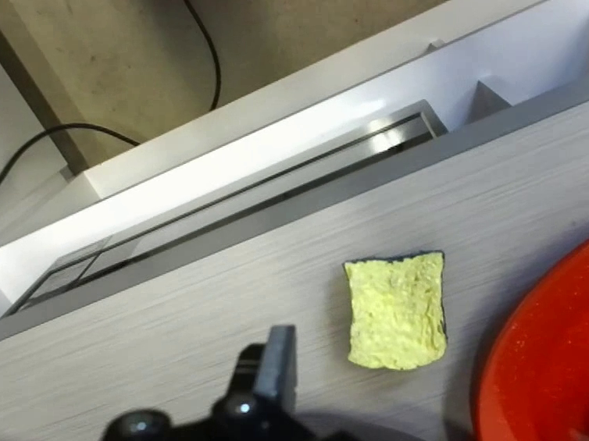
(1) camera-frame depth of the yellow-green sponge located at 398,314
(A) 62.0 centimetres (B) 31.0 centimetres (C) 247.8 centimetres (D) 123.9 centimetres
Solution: B
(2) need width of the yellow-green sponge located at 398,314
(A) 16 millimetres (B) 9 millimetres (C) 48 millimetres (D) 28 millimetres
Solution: C
